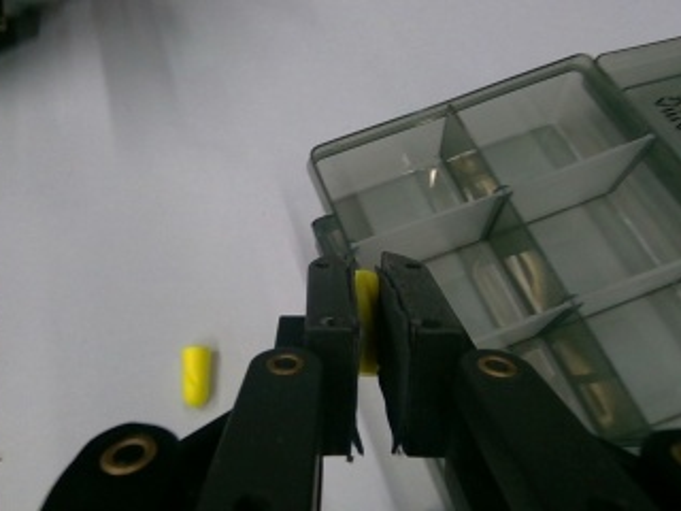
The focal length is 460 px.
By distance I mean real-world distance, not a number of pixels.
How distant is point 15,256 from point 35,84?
12.5cm

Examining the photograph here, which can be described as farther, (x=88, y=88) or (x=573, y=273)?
(x=88, y=88)

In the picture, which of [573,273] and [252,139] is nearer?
[573,273]

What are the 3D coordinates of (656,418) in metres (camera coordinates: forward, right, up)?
(0.182, 0.121, -0.062)

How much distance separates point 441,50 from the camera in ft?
0.883

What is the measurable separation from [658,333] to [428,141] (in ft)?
0.410

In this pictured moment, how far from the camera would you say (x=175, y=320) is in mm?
214

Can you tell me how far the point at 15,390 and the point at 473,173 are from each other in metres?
0.230

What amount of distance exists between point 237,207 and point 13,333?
126 millimetres

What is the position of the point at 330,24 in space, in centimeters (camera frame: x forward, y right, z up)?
(28.6, -0.6, 14.3)

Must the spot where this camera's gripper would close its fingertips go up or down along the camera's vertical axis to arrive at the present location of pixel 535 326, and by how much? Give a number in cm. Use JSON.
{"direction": "down", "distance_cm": 2.0}

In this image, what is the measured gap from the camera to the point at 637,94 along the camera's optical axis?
8.82 inches

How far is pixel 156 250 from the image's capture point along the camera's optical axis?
231 mm

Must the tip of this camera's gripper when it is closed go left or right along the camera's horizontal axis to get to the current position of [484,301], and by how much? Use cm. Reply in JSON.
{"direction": "right", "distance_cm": 6.0}

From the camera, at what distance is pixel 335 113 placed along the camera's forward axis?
25.7cm

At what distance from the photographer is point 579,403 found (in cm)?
18.3

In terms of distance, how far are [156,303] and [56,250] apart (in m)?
0.069

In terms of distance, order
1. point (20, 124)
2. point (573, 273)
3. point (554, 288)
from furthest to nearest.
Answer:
1. point (20, 124)
2. point (573, 273)
3. point (554, 288)

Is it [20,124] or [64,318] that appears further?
[20,124]

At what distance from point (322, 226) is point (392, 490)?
0.350 ft

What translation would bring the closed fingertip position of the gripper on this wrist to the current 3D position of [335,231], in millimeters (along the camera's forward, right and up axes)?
(70, -5, 16)

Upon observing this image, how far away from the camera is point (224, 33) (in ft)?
0.956

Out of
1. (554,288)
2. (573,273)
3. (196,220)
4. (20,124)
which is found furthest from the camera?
(20,124)

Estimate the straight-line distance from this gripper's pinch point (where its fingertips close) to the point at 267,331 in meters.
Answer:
0.106

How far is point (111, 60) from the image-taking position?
0.952 ft

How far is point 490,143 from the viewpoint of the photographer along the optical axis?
23.7 centimetres

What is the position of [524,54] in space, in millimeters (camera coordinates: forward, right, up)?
(262, 102, 112)
